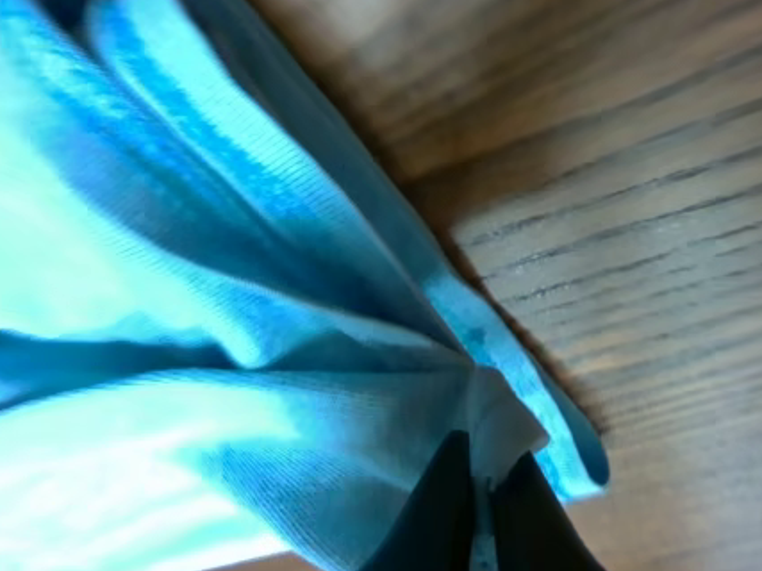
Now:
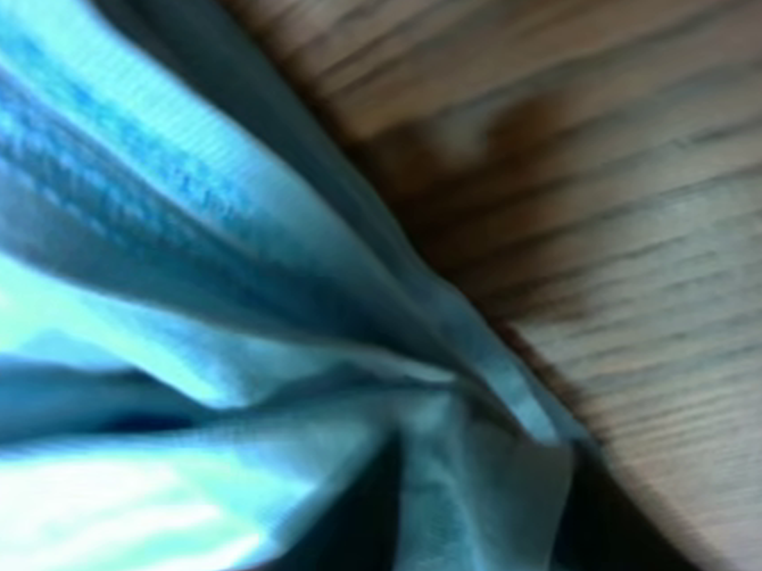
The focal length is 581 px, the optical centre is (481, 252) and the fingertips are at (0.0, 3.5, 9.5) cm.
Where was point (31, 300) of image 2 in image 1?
[140, 284]
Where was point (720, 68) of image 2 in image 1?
[686, 126]
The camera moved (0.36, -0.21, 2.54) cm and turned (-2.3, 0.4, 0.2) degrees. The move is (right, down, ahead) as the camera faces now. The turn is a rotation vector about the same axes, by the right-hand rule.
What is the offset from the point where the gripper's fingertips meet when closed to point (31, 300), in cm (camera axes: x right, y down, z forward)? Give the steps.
In image 1: (140, 284)
Lens distortion: small
Corrected for the turn = (140, 284) rotated by (2.3, -0.4, -0.2) degrees = (135, 262)
Disparity in x = 135 - 31 = 104 px
Pixels from centre = 135 - 481 = -346 px
Depth = (focal length × move right - pixels from centre × move ahead) / disparity = (581 × 0.36 - (-346) × 2.54) / 104 = (209.16 - (-878.84)) / 104 = 1088 / 104 = 10.5 cm
Right of the camera ≈ -8.3 cm
Down from the camera ≈ 0.9 cm
Offset = (right, down, depth) - fingertips = (-8.3, 0.9, 10.5) - (0.0, 3.5, 9.5) = (-8.3, -2.6, 1.0) cm
Between the fingers? no
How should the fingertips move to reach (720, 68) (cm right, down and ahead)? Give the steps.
In image 1: (686, 126)
Lens distortion: small
Corrected for the turn = (686, 126) rotated by (2.3, -0.4, -0.2) degrees = (683, 101)
Disparity in x = 683 - 720 = -37 px
Pixels from centre = 683 - 481 = 202 px
Depth = (focal length × move right - pixels from centre × move ahead) / disparity = (581 × 0.36 - 202 × 2.54) / (-37) = (209.16 - 513.08) / (-37) = -303.92 / (-37) = 8.2 cm
Right of the camera = (x - centre x) × depth / focal length = (720 - 481) × 8.2 / 581 = 3.4 cm
Down from the camera = (y - centre y) × depth / focal length = (68 - 252) × 8.2 / 581 = -2.6 cm
Offset = (right, down, depth) - fingertips = (3.4, -2.6, 8.2) - (0.0, 3.5, 9.5) = (3.4, -6.1, -1.3) cm
Between the fingers? no
